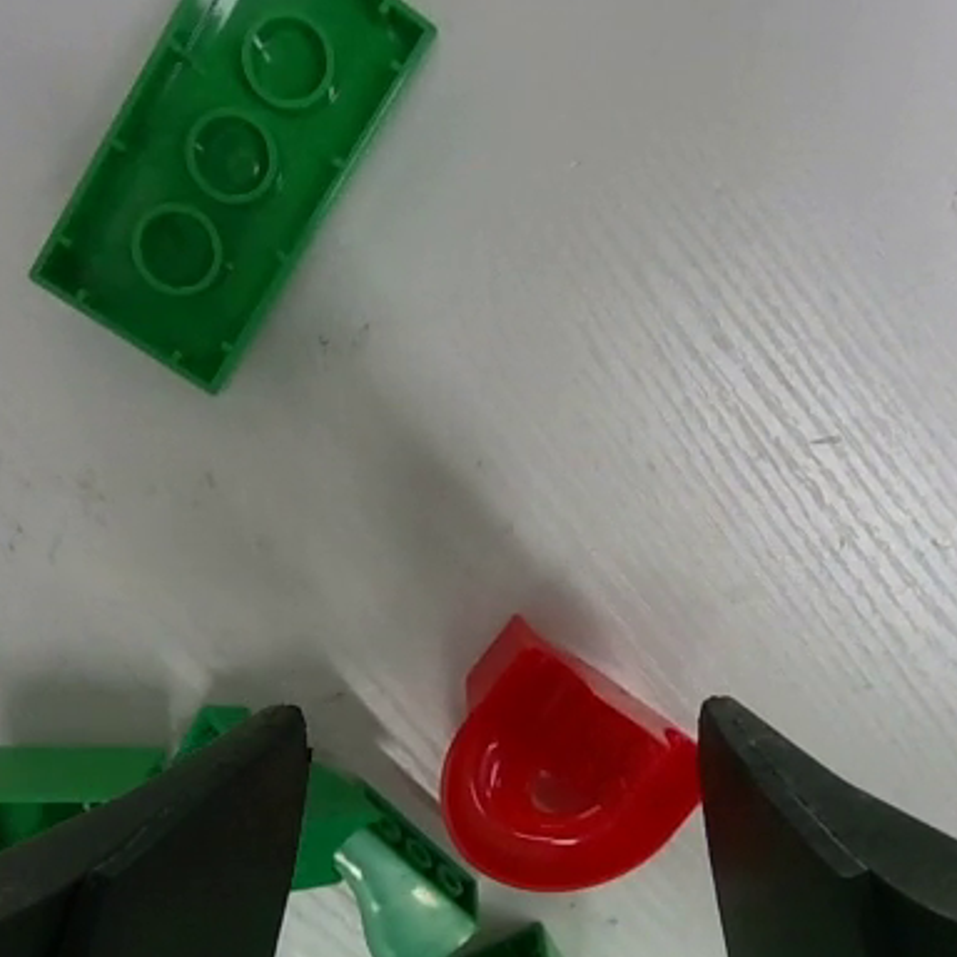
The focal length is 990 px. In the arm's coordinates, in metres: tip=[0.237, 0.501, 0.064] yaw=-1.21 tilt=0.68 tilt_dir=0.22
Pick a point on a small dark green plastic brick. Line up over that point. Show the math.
Small dark green plastic brick: at (257, 103)
Going straight down, the gripper lands at: (493, 688)
Error right in the picture ≈ -0.033 m
Error up in the picture ≈ 0.091 m
Picture right, in the arm's axes = (cos(yaw), sin(yaw)) = (cos(-1.21), sin(-1.21)) = (0.353, -0.936)
Picture up, in the arm's axes = (-sin(yaw), cos(yaw)) = (0.936, 0.353)
Move = error right * picture right + error up * picture up = -0.033 * (0.353, -0.936) + 0.091 * (0.936, 0.353) = (0.074, 0.063) m
New position = tip + move = (0.237, 0.501) + (0.074, 0.063) = (0.311, 0.564) m
Length of the move = sqrt(0.074^2 + 0.063^2) = 0.097 m
Lined up to begin with (within 0.02 m)? 0.097 >= 0.02, so no
